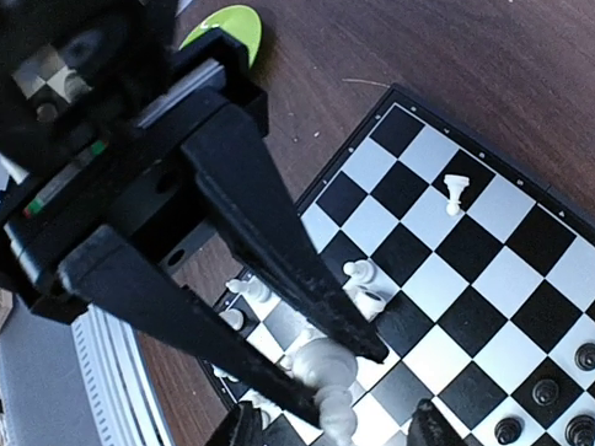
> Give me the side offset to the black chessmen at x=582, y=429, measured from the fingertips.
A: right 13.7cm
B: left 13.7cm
A
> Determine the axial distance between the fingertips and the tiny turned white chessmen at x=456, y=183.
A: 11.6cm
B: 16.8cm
B
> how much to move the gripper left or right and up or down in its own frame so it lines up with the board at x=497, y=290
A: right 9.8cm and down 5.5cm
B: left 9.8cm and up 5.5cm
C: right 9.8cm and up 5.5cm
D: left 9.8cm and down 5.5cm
A
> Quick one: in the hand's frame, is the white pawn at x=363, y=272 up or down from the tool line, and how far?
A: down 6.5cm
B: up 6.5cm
A
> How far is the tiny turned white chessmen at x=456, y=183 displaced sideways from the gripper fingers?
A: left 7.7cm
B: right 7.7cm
B
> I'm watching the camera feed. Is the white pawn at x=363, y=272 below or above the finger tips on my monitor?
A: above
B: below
A
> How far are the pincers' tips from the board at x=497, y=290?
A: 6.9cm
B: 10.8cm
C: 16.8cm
C
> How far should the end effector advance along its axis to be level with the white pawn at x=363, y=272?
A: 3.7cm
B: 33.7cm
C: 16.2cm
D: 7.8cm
C
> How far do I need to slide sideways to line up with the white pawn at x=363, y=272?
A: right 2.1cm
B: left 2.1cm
A
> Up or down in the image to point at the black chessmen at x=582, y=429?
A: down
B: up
A
